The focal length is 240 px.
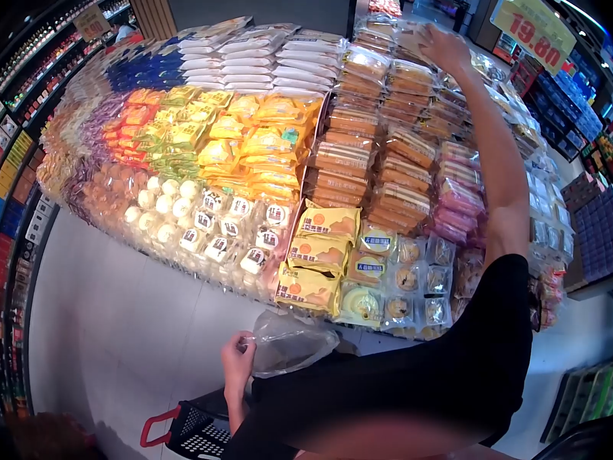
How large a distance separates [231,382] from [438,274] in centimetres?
53.8

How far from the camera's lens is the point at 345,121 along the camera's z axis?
520 millimetres

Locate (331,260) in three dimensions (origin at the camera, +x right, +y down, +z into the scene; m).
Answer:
(0.056, 0.066, 0.514)

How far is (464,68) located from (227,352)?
729mm

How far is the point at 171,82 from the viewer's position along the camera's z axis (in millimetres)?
577

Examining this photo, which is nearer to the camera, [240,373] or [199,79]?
[240,373]

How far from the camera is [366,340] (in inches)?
59.30

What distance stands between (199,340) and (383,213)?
145.8 cm

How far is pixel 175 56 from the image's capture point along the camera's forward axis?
491mm

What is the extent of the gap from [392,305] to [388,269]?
87mm

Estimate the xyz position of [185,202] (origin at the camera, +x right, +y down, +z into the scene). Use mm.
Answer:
(-357, -82, 630)

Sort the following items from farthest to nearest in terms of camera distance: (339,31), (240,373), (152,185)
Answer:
(152,185) > (339,31) > (240,373)

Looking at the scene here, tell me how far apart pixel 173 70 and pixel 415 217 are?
31.84 inches

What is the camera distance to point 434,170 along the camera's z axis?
500 millimetres

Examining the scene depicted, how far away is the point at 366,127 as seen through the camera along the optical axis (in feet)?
1.69

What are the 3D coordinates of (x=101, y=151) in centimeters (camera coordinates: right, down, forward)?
(-84.9, -33.1, 66.3)

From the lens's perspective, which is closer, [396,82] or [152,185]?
[396,82]

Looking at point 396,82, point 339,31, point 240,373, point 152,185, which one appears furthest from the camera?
point 152,185

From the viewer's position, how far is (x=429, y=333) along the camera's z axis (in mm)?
537

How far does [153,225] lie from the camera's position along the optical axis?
1.944 ft

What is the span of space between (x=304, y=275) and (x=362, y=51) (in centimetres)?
57.1

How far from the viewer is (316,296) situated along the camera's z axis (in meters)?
0.50

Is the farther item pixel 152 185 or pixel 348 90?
pixel 152 185
